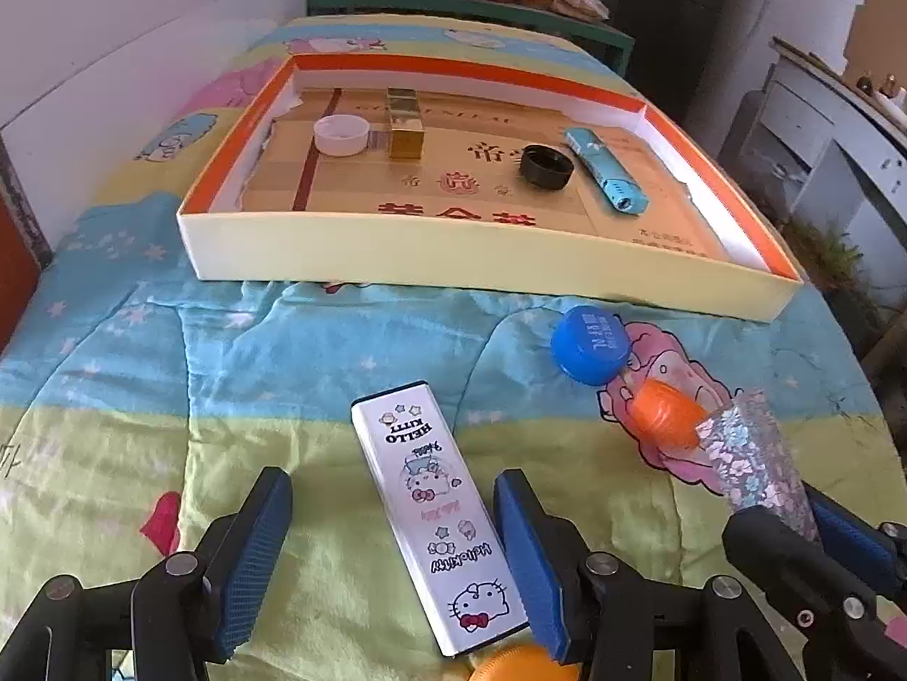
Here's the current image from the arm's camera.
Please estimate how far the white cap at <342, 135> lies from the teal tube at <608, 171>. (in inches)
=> 6.2 in
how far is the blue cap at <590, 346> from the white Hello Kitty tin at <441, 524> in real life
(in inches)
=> 3.3 in
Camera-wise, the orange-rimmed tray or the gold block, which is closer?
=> The orange-rimmed tray
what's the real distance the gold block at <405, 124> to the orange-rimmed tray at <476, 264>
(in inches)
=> 4.2 in
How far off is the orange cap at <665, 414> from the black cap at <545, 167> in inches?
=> 6.5 in
